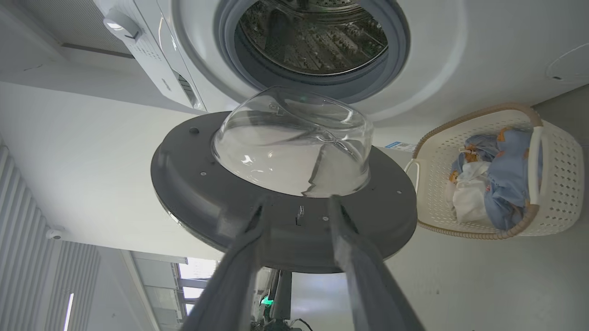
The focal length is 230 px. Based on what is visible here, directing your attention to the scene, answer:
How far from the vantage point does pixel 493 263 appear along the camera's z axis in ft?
1.536

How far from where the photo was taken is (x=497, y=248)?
465 millimetres

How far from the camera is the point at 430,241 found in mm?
665

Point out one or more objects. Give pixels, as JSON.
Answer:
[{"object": "clear glass bowl", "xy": [294, 142]}, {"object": "steel drum", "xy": [312, 37]}, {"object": "grey gasket", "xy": [230, 50]}]

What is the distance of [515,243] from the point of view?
16.94 inches

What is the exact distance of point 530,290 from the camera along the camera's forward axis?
0.386 meters

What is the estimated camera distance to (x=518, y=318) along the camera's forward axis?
15.58 inches

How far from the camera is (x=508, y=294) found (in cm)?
42.5

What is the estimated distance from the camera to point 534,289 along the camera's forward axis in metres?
0.381
